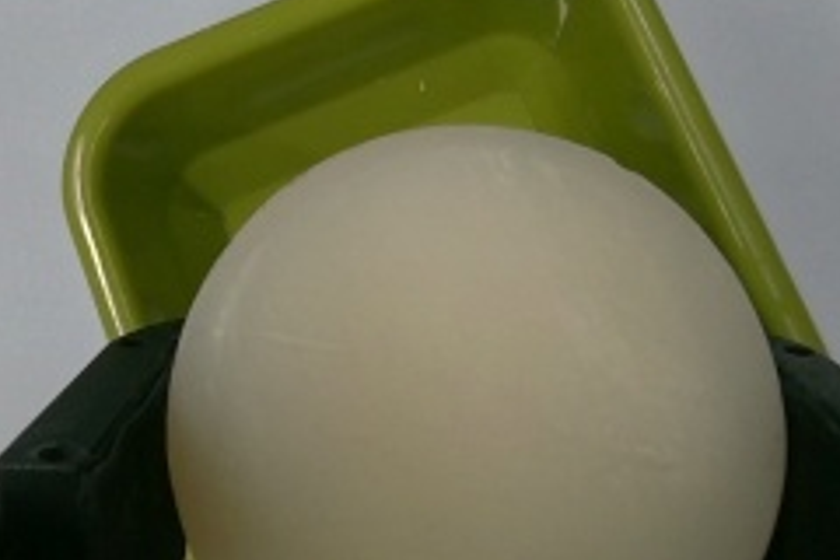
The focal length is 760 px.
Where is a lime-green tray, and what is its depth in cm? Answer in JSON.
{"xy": [495, 26], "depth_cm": 12.5}
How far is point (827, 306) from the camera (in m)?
0.14
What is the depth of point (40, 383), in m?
0.15
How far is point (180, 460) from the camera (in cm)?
7.8
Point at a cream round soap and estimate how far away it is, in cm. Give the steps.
Pixel: (477, 425)
Edge pixels: (169, 428), (782, 428)
Apparent span = 782 - 169 = 613 px
Real span ≈ 6.2 cm
Depth = focal length · real span / apparent span = 760 · 6.2 / 613 = 7.7 cm
